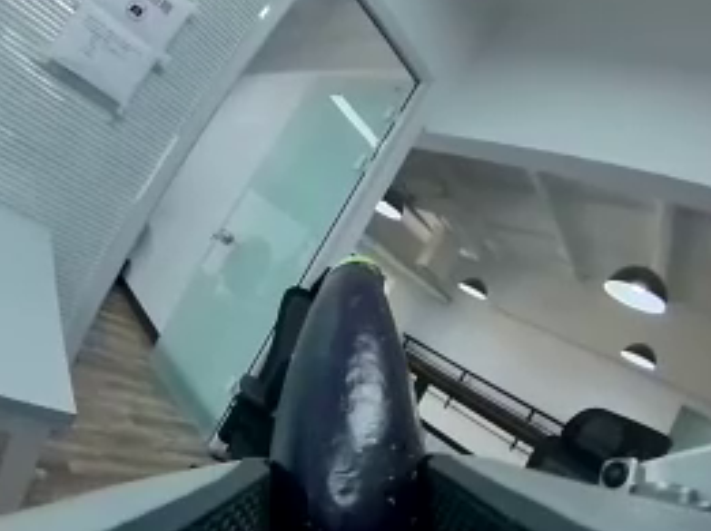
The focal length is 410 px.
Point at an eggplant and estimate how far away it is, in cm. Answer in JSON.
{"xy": [347, 505], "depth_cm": 9.1}
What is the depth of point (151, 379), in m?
2.40
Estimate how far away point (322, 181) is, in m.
2.41
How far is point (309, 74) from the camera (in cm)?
300.1
